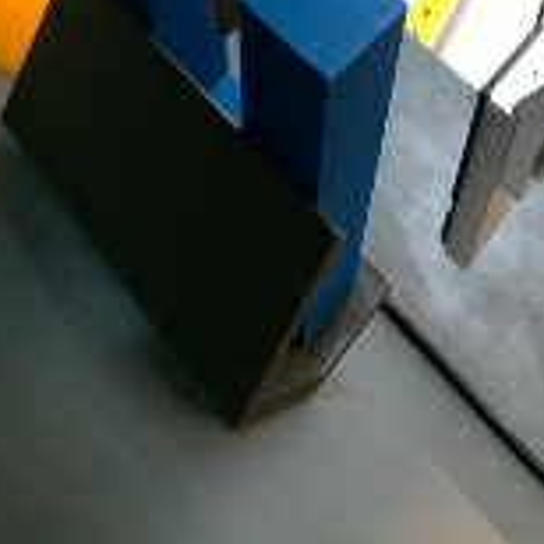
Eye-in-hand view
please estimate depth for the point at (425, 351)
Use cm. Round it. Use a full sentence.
The distance from the camera to the point at (425, 351) is 36 centimeters.
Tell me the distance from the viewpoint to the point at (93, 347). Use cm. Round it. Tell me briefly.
The depth of the point at (93, 347) is 14 centimeters.
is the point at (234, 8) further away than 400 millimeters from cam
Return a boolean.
False
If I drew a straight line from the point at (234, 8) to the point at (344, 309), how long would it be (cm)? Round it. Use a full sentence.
The vector from the point at (234, 8) to the point at (344, 309) has a length of 9 centimeters.
